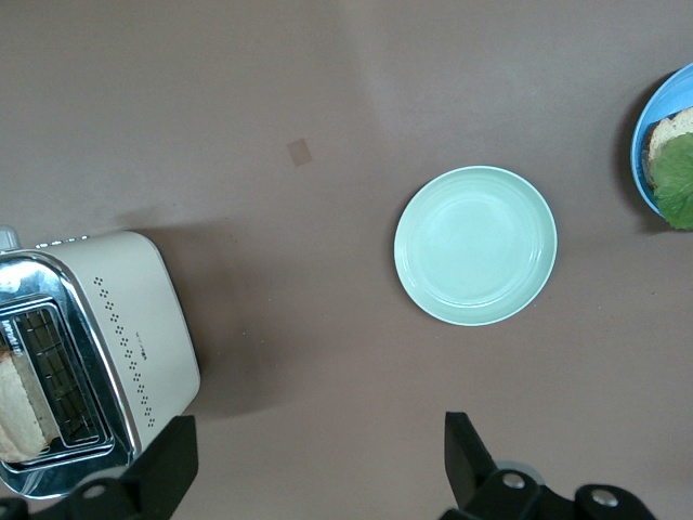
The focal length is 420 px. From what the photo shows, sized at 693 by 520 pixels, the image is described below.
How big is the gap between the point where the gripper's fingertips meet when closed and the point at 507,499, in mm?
82

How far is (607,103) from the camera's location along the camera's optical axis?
49.8 cm

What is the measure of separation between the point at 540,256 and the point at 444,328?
0.501 ft

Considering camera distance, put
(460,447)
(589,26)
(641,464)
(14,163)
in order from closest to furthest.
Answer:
(460,447) < (589,26) < (14,163) < (641,464)

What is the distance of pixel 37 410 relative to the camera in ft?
1.31

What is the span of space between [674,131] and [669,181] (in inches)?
2.33

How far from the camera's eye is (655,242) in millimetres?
528

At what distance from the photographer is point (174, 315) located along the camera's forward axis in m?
0.53

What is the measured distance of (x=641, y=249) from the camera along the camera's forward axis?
53.0 cm

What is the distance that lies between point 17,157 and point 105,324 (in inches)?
11.98

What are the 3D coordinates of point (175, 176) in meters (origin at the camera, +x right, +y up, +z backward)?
(-0.222, 0.113, -0.533)

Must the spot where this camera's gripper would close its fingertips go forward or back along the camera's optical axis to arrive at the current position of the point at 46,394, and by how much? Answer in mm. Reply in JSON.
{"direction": "forward", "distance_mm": 241}

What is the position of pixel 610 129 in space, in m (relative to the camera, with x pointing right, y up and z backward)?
(0.315, 0.163, -0.503)

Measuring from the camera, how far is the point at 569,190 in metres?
0.52

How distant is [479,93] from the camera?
0.50 metres

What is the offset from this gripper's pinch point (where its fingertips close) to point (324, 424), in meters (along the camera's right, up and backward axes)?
(-0.026, -0.165, -0.431)

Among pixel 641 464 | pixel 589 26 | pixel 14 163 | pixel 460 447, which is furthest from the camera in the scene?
pixel 641 464

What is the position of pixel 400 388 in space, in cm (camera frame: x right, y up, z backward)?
(6.9, -17.1, -58.0)

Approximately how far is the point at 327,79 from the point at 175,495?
1.561ft

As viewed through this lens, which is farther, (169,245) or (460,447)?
(169,245)

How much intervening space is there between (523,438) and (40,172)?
743mm

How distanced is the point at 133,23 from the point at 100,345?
0.38 m

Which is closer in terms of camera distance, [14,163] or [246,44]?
[246,44]

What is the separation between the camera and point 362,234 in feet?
1.77

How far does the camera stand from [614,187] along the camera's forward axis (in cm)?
51.7

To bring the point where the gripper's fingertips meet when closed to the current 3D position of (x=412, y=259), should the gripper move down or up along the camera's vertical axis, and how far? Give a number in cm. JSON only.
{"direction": "up", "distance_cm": 6.9}

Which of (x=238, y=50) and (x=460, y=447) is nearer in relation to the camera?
(x=460, y=447)
